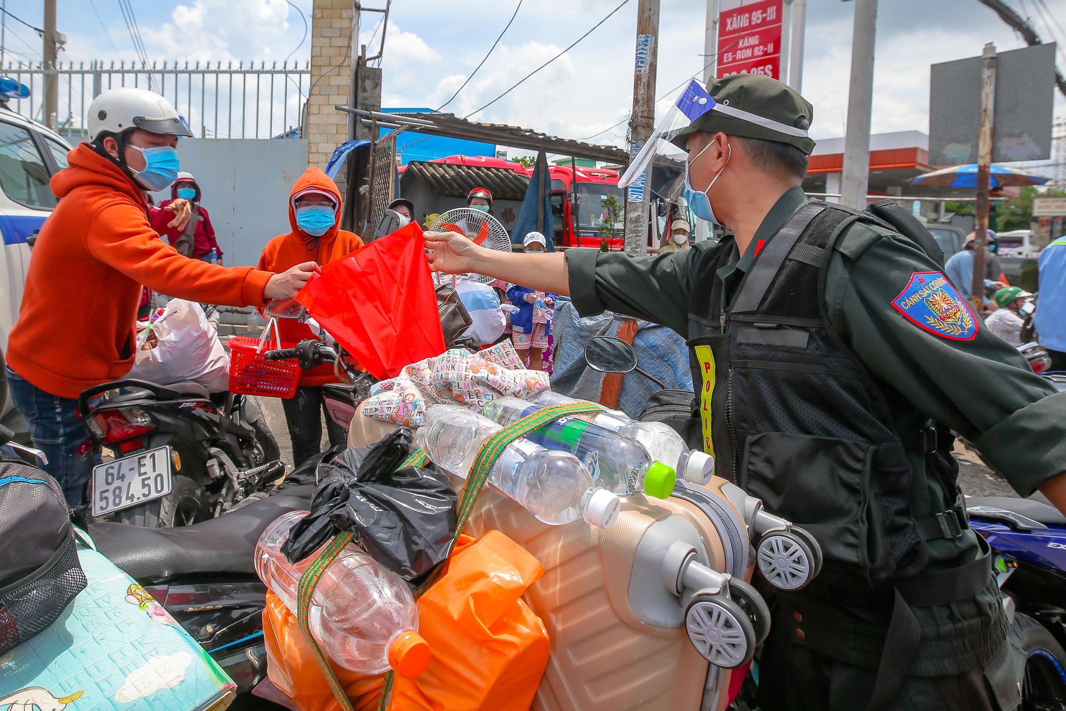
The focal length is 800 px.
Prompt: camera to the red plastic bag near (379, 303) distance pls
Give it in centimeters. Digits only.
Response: 195.8

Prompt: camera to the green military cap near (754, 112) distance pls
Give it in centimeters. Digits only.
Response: 137.9

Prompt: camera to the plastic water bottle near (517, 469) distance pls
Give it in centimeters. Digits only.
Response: 111.8

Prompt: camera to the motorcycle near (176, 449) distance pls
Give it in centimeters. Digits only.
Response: 227.9

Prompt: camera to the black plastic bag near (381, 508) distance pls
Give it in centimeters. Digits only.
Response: 109.7

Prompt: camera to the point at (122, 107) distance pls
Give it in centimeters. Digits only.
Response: 203.7

